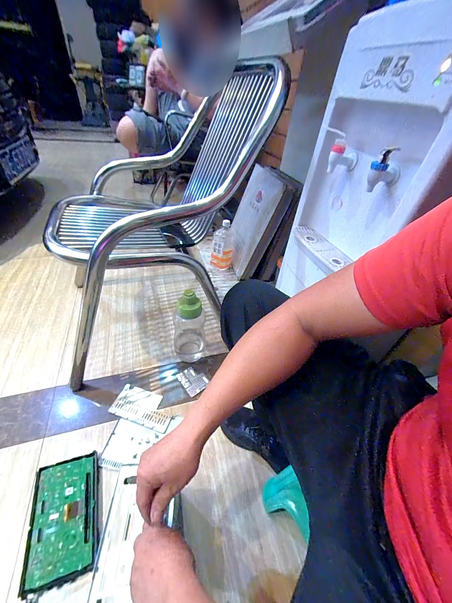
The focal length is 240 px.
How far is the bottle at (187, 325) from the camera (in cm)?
80.1
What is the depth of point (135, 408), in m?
0.72
